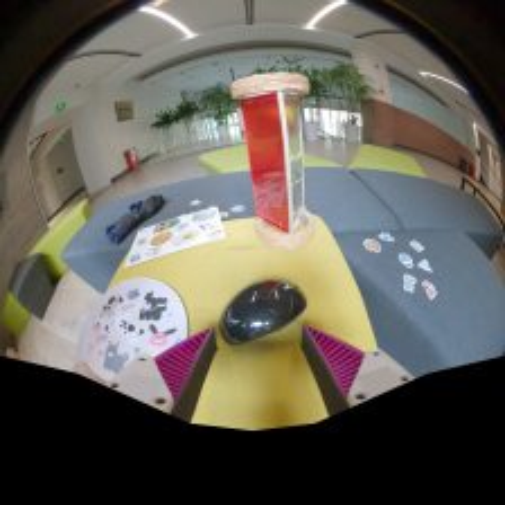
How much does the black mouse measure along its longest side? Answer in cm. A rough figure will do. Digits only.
9
